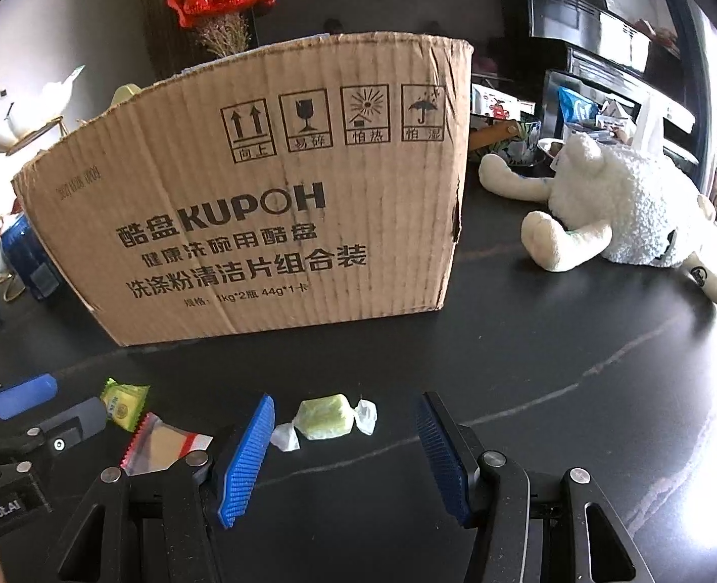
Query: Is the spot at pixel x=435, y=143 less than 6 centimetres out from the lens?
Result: no
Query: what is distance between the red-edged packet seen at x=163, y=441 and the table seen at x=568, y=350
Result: Approximately 24.0 centimetres.
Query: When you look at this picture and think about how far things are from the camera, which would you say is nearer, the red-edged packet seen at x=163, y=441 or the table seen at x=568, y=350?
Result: That's the red-edged packet.
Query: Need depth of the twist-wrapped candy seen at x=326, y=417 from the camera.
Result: Approximately 13.5 centimetres.
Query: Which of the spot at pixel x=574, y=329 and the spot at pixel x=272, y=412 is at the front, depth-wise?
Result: I'd say the spot at pixel x=272, y=412.
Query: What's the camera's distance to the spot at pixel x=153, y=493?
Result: I'd estimate 5.6 centimetres.
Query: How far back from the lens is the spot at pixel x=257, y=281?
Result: Close to 15.3 centimetres.
